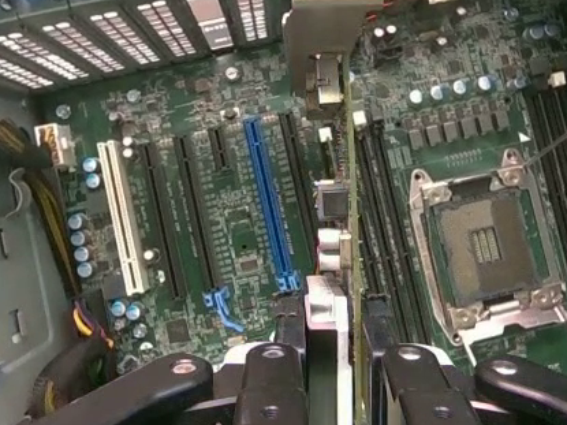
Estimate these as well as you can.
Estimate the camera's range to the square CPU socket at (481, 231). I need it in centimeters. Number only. 31
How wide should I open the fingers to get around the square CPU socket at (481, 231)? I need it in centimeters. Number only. 5
